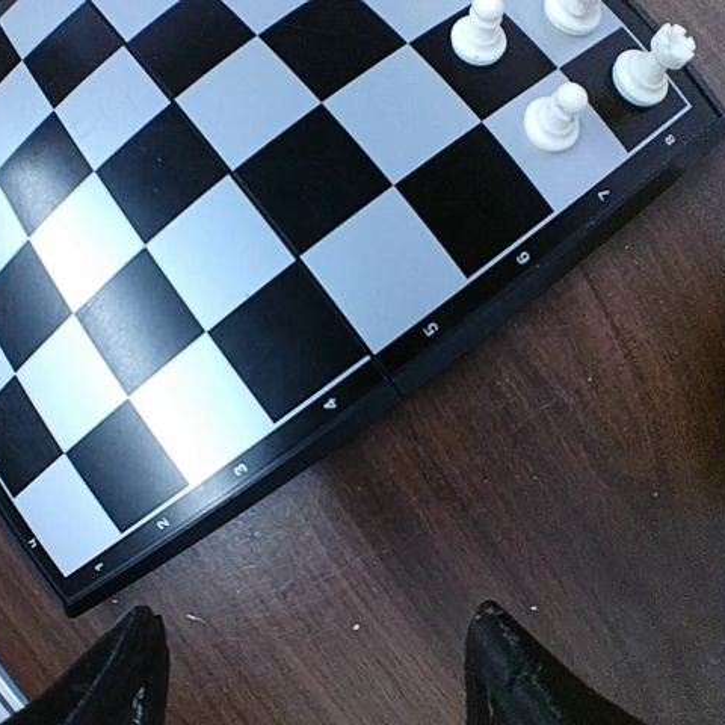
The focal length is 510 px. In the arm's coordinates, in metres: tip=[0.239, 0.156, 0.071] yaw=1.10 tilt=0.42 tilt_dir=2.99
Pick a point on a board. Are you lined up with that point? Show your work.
Board: pixel (239, 218)
Going straight down, the gripper lands at: (341, 529)
Gap right in the image ≈ -0.025 m
Gap up in the image ≈ 0.093 m
Image right, in the arm's axes = (cos(yaw), sin(yaw)) = (cos(1.10), sin(1.10)) = (0.454, 0.891)
Image up, in the arm's axes = (-sin(yaw), cos(yaw)) = (-0.891, 0.454)
Move = gap right × image right + gap up × image up = -0.025 × (0.454, 0.891) + 0.093 × (-0.891, 0.454) = (-0.094, 0.020) m
Goal = tip + move = (0.239, 0.156) + (-0.094, 0.020) = (0.145, 0.176) m
Length of the move = √((-0.094)² + 0.020²) = 0.096 m
Lined up (within 0.02 m)? 0.096 ≥ 0.02, so no
